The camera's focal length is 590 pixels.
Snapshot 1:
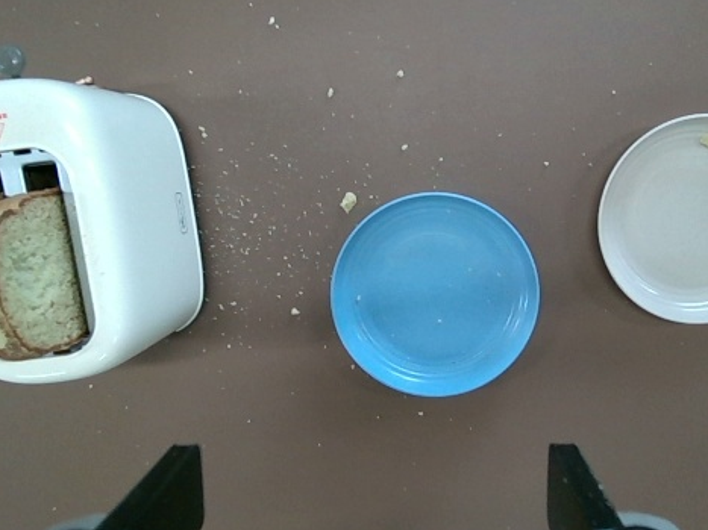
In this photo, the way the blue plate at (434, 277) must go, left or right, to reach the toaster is left.
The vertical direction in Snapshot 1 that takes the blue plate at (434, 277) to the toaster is up.
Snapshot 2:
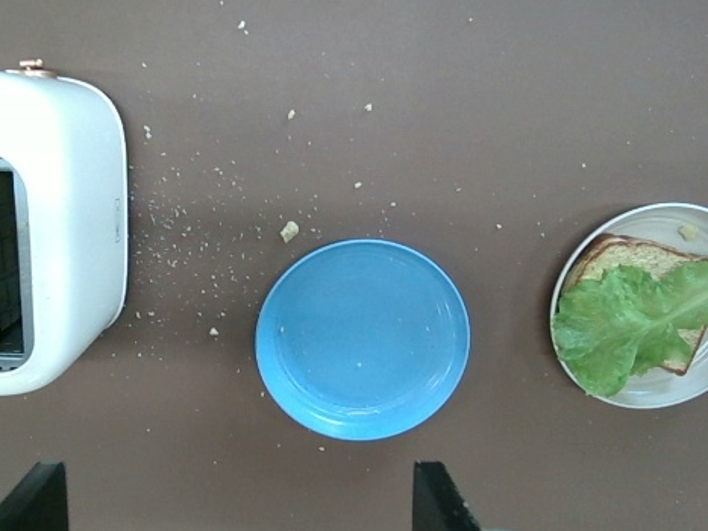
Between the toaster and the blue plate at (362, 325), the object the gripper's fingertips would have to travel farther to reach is the blue plate.
